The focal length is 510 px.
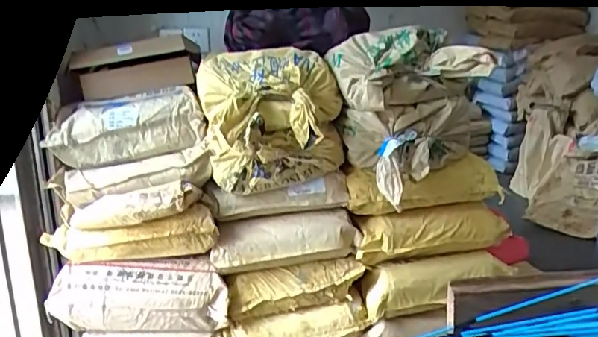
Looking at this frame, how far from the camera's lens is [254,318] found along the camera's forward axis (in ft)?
4.575

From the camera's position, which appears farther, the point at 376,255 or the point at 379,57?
the point at 376,255

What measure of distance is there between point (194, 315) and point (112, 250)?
27.5 centimetres

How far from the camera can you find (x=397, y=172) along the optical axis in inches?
50.92

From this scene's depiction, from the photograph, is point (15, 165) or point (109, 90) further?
point (109, 90)

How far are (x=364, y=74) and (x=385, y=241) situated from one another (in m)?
0.462

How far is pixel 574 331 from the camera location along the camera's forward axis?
40.8cm

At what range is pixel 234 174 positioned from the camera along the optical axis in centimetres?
132.2

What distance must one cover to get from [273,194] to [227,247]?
18.9cm

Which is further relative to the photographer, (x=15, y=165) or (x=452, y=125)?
(x=452, y=125)

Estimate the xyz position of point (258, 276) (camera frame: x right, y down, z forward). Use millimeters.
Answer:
(-111, 297, 1405)

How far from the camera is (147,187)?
4.292 feet

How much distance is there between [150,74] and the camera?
1394 mm

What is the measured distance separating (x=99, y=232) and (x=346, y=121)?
27.48 inches

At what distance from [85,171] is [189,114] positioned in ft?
0.979

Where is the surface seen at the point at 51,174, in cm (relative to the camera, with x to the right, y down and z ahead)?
(-62.6, 1.6, 129.6)

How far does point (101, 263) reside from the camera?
1.325 m

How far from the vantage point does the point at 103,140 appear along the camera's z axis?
131.8 cm

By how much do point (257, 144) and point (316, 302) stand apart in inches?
19.72

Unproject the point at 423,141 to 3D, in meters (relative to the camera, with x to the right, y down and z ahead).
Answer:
(0.320, -0.070, 1.314)

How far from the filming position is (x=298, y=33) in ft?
4.665
